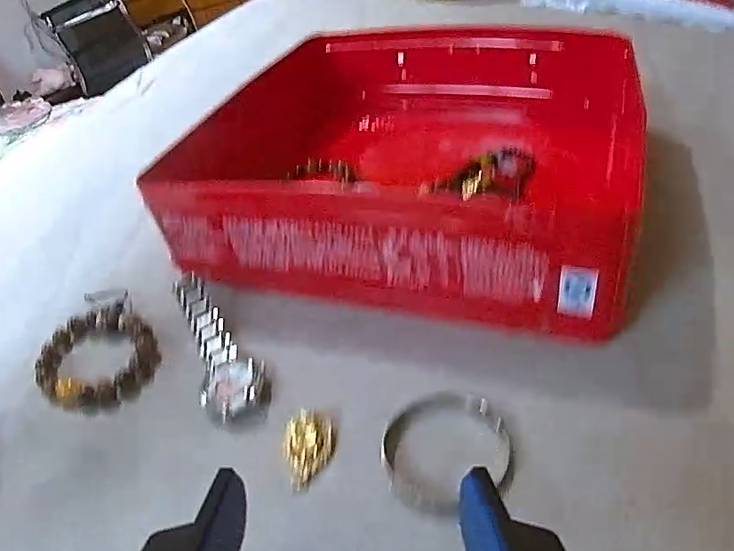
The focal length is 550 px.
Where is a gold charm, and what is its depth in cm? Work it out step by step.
Pixel: (308, 443)
Endpoints: (305, 488), (312, 411)
Apparent span = √((312 - 305)² + (488 - 411)²) = 77 px
Actual span ≈ 3.1 cm
Depth = focal length · actual span / apparent span = 550 · 3.1 / 77 = 22.1 cm
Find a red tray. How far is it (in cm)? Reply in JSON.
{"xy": [402, 106], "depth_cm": 40.8}
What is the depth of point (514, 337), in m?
0.235
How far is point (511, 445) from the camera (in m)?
0.200
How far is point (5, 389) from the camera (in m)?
0.283
